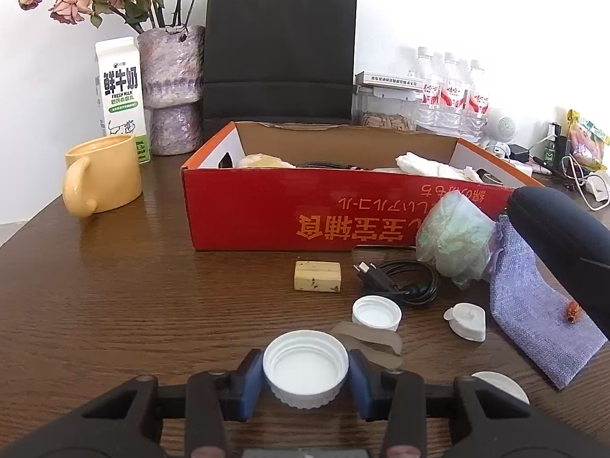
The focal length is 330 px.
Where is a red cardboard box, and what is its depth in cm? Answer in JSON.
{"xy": [302, 209], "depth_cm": 24.3}
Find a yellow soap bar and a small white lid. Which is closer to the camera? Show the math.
Yellow soap bar: pixel (312, 276), depth ≈ 22.0 cm
Small white lid: pixel (379, 312), depth ≈ 19.8 cm
Comparison: 19.8 < 22.0
Closer to the camera: small white lid
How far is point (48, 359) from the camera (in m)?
0.158
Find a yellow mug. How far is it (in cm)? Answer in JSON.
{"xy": [101, 179], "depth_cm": 31.3}
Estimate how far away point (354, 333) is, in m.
0.182
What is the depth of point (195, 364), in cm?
17.0
